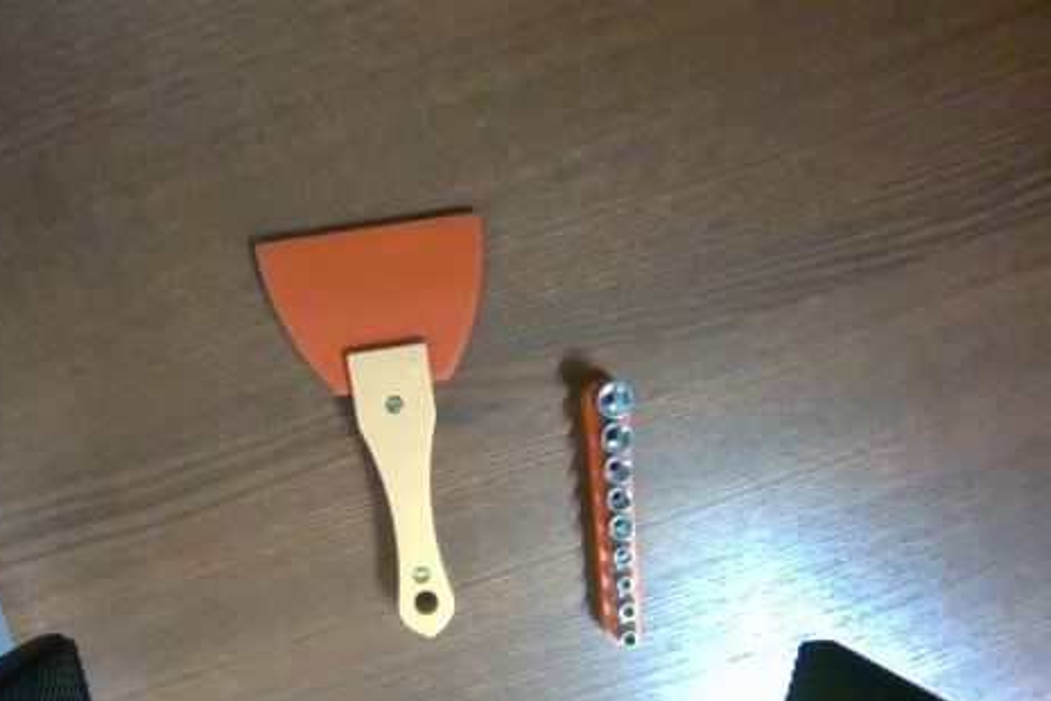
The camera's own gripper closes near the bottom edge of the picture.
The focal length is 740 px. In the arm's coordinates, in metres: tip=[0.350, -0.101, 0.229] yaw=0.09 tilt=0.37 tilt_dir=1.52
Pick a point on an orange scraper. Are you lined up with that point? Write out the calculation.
Orange scraper: pixel (374, 286)
Where the gripper would land: (404, 451)
Error right in the picture ≈ -0.014 m
Error up in the picture ≈ 0.072 m
Picture right, in the arm's axes = (cos(yaw), sin(yaw)) = (cos(0.09), sin(0.09)) = (0.996, 0.090)
Picture up, in the arm's axes = (-sin(yaw), cos(yaw)) = (-0.090, 0.996)
Move = error right · picture right + error up · picture up = -0.014 · (0.996, 0.090) + 0.072 · (-0.090, 0.996) = (-0.020, 0.070) m
New position = tip + move = (0.350, -0.101) + (-0.020, 0.070) = (0.330, -0.031) m
Distance to move = √((-0.020)² + 0.070²) = 0.073 m
Lined up (within 0.02 m)? 0.073 ≥ 0.02, so no
